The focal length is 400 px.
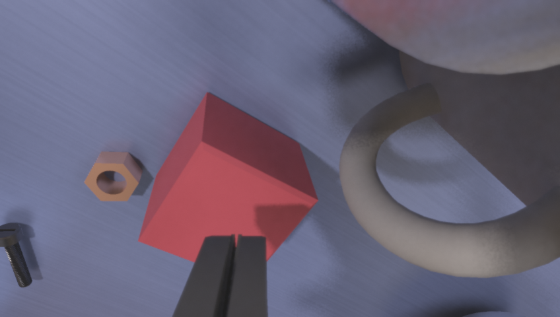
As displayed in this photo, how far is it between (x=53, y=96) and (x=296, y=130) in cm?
8.4

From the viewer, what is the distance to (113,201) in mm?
155

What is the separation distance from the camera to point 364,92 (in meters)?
0.144

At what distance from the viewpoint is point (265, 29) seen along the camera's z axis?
129mm

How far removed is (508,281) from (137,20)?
0.703 ft

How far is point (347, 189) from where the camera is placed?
97 mm

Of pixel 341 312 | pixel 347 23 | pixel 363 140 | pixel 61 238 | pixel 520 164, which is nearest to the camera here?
pixel 520 164

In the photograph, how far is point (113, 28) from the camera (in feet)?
0.404

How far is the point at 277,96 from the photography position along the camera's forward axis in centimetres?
14.1

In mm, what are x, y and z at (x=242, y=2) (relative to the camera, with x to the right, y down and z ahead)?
(-12, -49, 124)

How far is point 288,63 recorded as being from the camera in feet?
0.444

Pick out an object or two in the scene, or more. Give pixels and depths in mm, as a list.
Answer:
- bolt [15,252]: 154 mm
- nut [109,185]: 147 mm
- cube [227,183]: 110 mm

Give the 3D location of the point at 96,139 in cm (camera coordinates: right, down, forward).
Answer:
(-6.5, -0.7, 14.1)

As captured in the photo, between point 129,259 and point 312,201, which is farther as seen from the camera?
point 129,259

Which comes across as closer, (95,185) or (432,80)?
(432,80)

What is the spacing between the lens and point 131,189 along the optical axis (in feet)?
0.470

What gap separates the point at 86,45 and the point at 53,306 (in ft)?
0.404

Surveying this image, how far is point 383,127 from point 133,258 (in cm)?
12.0
